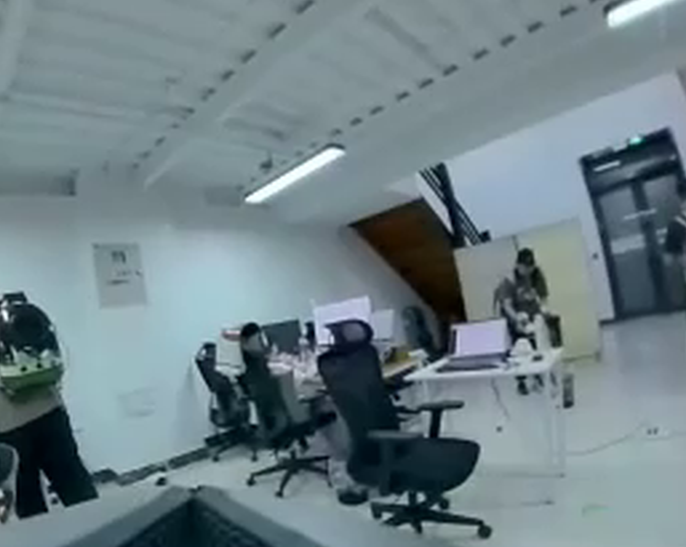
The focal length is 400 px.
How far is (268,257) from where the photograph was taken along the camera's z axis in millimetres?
4869

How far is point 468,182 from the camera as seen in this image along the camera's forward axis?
7715 millimetres

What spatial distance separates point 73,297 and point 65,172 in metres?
1.25

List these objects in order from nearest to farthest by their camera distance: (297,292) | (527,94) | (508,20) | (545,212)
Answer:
(508,20) → (527,94) → (297,292) → (545,212)

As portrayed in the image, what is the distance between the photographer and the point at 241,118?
331.8cm

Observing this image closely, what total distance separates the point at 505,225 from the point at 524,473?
5.61 m

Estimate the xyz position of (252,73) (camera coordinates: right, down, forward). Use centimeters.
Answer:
(-52.5, -132.9, 252.2)

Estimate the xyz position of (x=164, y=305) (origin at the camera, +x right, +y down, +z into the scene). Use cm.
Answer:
(-168.2, 30.1, 360.7)

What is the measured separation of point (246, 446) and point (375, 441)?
2.33 metres

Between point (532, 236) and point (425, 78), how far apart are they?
3.02m

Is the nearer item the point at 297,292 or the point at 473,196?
the point at 297,292

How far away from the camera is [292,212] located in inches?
201.11

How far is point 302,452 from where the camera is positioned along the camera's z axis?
3039 millimetres

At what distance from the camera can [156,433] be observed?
10.609 feet

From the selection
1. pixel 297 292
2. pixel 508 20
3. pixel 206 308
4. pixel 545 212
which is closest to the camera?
pixel 508 20

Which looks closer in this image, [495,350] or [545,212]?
[495,350]

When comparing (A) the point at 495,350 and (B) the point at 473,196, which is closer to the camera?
(A) the point at 495,350

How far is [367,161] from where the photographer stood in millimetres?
4510

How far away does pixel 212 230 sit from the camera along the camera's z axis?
4296 mm

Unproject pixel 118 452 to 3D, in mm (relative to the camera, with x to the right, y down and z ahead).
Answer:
(-1842, 1573, 2914)

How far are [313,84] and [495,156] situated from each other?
17.066ft

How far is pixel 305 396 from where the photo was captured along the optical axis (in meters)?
2.82

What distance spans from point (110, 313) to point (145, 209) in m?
1.16
